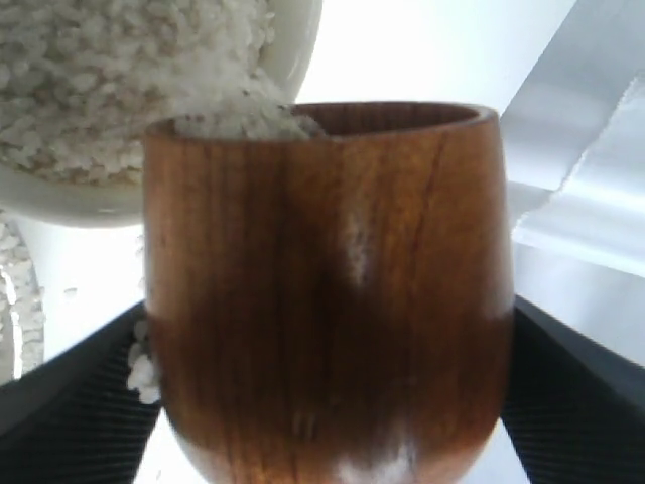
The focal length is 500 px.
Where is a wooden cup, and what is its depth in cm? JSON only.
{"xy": [330, 303], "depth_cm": 7.0}
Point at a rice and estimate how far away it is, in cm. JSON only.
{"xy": [95, 70], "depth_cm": 12.0}
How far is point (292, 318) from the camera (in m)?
0.071
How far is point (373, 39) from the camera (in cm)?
27.0
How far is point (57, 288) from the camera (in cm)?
17.1
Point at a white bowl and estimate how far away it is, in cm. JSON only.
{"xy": [73, 206], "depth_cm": 12.5}
